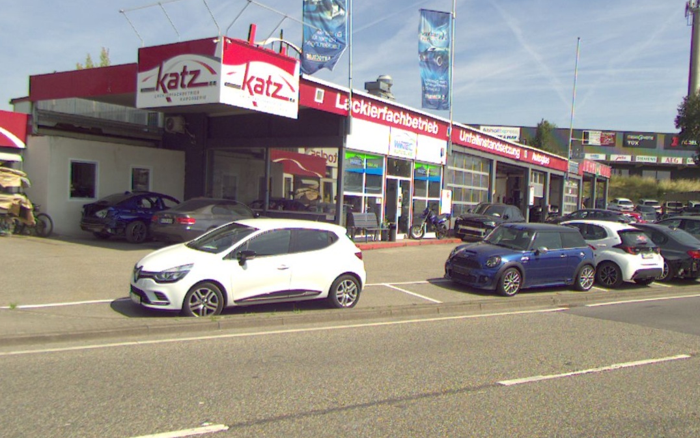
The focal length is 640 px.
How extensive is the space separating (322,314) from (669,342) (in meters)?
4.84

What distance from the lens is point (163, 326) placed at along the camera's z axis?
337 inches

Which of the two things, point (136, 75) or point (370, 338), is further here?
point (136, 75)

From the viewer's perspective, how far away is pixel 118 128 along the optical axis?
22.2 m

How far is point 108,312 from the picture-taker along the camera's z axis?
9641 mm

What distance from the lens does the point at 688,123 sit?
80634 millimetres

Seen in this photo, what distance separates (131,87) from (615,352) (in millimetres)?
13411

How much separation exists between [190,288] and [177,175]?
14.2 metres

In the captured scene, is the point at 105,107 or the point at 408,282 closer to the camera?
the point at 408,282

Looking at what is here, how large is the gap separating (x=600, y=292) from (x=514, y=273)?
181 cm

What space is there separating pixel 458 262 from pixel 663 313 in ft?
13.5

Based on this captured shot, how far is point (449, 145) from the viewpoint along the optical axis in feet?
88.1

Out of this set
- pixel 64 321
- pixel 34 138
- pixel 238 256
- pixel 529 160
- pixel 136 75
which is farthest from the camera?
pixel 529 160

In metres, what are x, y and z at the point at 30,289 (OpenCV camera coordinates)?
(-5.55, 1.17, 10.94)

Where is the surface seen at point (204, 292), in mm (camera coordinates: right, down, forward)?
(-2215, 1067, 9602)

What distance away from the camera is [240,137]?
71.2 feet

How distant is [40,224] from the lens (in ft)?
61.1

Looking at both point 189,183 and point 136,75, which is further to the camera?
point 189,183

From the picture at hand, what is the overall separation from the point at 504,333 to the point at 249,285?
155 inches

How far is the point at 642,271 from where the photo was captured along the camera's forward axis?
16.0 m

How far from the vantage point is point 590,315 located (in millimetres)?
10935

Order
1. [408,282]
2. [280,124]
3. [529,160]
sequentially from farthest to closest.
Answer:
1. [529,160]
2. [280,124]
3. [408,282]

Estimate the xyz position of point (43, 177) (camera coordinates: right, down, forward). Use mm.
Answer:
(-9077, -1179, 18649)
